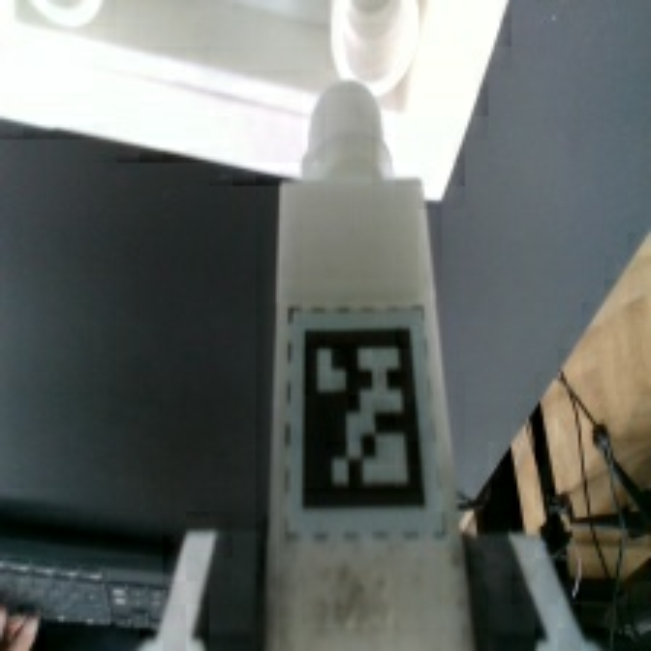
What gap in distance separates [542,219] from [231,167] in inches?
7.18

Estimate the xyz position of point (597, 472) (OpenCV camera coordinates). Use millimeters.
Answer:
(1131, 362, 1953)

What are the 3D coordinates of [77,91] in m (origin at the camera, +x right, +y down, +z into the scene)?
(-0.105, -0.054, 0.192)

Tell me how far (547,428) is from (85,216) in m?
1.82

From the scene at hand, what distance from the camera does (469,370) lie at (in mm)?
350

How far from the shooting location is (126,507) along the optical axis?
449mm

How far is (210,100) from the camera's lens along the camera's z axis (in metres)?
0.20

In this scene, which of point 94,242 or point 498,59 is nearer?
point 498,59

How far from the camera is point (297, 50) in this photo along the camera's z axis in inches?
7.62

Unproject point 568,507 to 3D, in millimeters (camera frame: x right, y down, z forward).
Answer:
(1072, 473, 2077)

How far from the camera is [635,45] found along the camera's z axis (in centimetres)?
22.1

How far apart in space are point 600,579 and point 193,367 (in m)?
2.47

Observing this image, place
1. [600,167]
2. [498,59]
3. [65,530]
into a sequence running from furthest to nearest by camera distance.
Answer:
[65,530]
[600,167]
[498,59]

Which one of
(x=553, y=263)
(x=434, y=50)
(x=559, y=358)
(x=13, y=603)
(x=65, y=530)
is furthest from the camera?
(x=13, y=603)

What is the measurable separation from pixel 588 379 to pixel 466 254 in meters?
1.61

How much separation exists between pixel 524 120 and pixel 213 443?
0.913 feet

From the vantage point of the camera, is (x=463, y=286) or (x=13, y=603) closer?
(x=463, y=286)

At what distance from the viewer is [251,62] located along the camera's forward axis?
189mm

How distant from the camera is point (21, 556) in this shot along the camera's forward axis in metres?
0.47

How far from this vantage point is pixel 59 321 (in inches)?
12.12

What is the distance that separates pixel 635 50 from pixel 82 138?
0.28 meters

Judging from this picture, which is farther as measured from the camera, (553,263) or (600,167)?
(553,263)

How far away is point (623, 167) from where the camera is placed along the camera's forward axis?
257 millimetres
